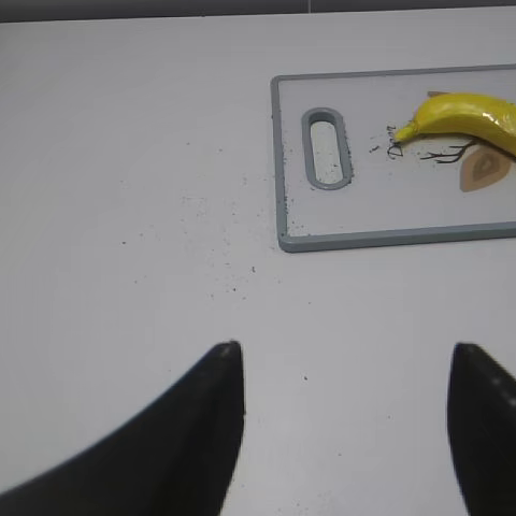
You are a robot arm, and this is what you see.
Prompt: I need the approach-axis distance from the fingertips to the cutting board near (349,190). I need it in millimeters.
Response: 344 millimeters

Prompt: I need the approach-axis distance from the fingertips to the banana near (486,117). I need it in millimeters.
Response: 376 millimeters

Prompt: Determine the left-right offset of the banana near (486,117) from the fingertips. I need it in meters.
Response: 0.127 meters right

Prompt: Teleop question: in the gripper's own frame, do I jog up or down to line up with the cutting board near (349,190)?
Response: down

